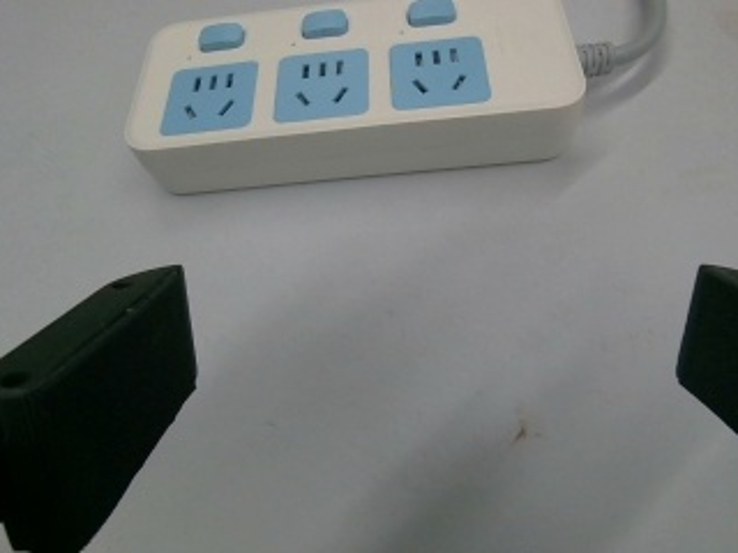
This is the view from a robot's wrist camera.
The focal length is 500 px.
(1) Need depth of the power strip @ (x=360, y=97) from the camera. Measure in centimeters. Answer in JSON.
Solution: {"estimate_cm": 17.6}
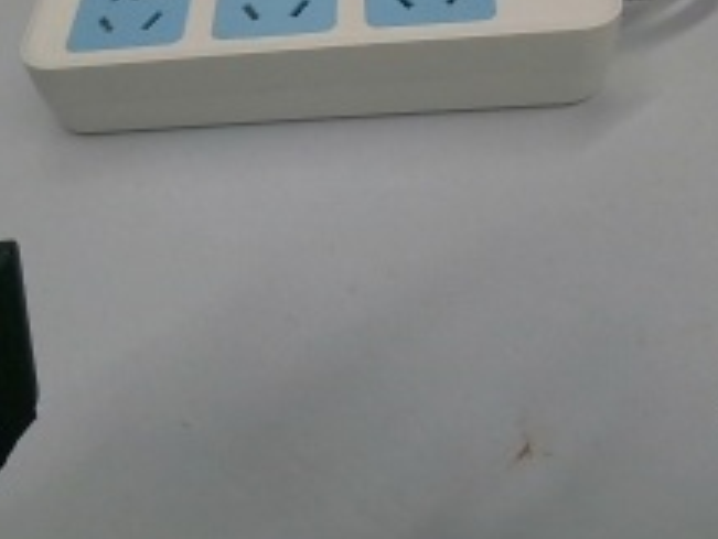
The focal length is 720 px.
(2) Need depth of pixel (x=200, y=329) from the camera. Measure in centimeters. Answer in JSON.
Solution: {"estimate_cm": 18.0}
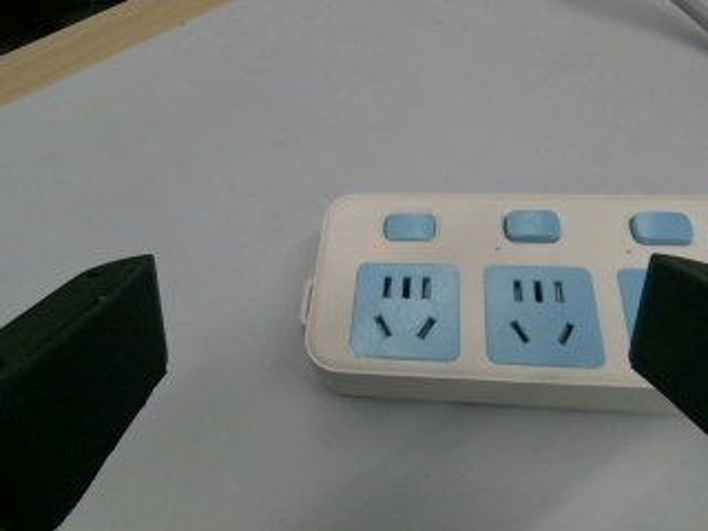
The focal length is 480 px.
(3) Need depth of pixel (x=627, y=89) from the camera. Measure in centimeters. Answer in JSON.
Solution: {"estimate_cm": 23.1}
